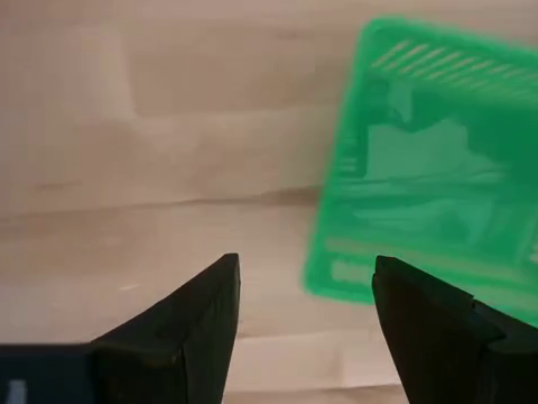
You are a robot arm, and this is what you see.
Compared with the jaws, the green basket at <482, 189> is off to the right.
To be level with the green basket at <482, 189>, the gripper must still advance 10.2 centimetres.
